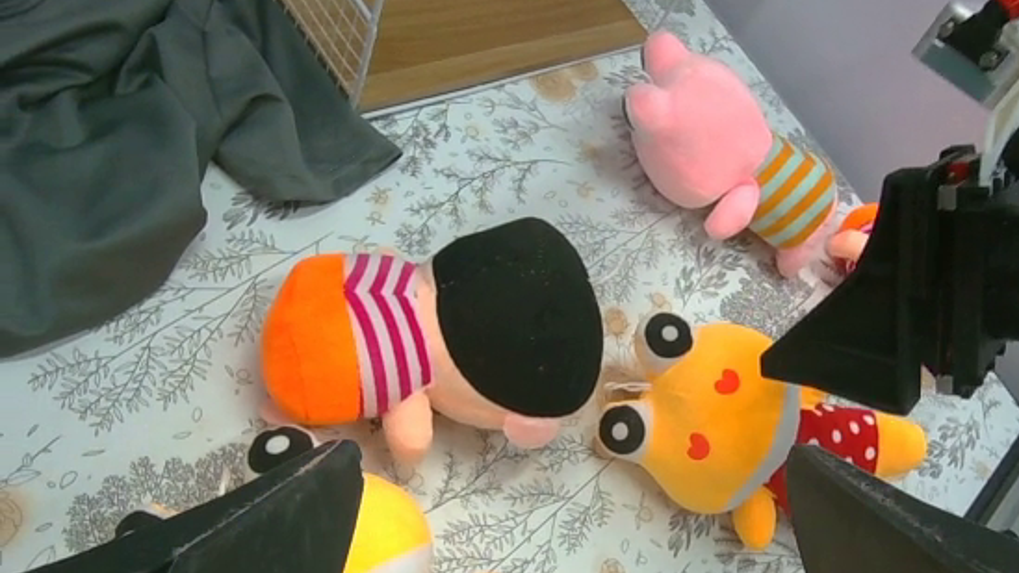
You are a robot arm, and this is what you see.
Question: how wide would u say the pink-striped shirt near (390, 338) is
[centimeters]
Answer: ~3.3 cm

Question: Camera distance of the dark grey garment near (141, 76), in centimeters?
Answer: ~39.2 cm

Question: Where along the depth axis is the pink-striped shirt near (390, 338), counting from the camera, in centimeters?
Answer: ~34.3 cm

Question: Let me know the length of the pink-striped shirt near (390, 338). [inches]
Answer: ~3.0 in

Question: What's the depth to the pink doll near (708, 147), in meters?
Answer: ~0.515 m

